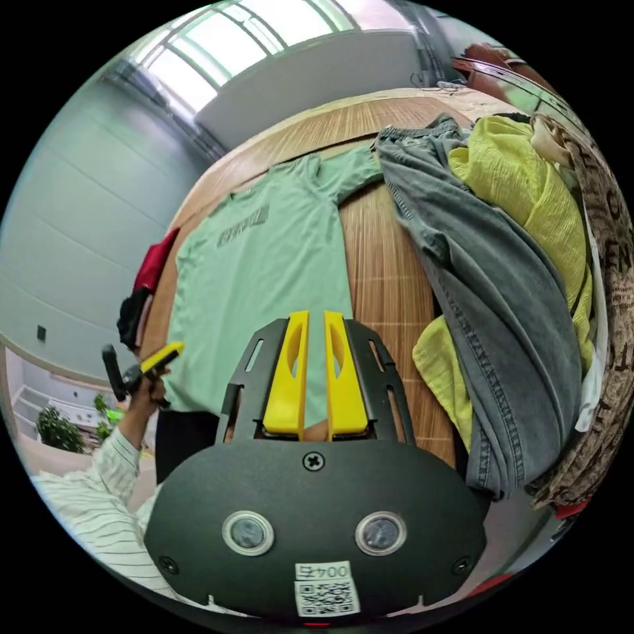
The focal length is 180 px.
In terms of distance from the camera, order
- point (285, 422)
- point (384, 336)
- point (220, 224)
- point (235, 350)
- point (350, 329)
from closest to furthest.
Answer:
point (285, 422)
point (350, 329)
point (384, 336)
point (235, 350)
point (220, 224)

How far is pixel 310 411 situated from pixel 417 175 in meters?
0.38

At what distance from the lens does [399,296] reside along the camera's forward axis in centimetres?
24.4

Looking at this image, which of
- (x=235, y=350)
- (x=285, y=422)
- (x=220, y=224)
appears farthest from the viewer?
(x=220, y=224)

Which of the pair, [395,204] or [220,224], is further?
[220,224]

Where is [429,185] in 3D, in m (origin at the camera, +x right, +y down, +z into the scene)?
(0.147, -0.182, 0.175)

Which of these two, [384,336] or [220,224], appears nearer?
[384,336]

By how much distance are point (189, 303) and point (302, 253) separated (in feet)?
1.27

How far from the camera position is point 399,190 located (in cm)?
24.6

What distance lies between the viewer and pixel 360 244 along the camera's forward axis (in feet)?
0.97

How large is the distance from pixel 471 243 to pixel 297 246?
0.30 m

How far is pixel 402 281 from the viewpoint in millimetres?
248

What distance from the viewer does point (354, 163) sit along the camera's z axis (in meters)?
0.36

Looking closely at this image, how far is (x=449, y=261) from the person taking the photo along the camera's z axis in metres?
0.16

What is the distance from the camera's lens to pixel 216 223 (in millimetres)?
564

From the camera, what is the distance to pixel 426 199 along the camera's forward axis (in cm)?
18.7

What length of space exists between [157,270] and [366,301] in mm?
1073

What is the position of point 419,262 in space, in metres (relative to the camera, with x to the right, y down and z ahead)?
(0.152, -0.091, 0.244)

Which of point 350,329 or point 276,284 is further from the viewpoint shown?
point 276,284

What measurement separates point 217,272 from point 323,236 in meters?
0.31

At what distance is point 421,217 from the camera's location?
0.684ft

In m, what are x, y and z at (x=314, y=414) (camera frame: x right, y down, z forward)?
(-0.006, 0.129, 0.241)

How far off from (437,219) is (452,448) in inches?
11.11
